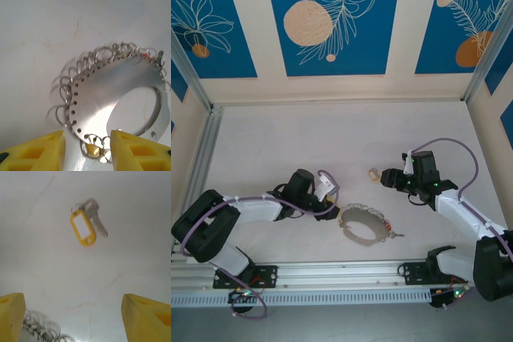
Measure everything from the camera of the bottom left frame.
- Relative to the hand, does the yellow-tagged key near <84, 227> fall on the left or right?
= right
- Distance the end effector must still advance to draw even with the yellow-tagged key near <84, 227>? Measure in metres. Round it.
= 0.12
